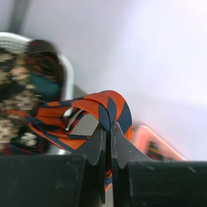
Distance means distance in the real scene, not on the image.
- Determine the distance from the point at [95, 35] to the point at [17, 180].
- 45.7cm
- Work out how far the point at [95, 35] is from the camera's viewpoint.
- I'd estimate 44.5cm.
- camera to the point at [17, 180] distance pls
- The depth is 3.2cm.
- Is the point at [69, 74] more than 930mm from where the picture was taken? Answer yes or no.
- No
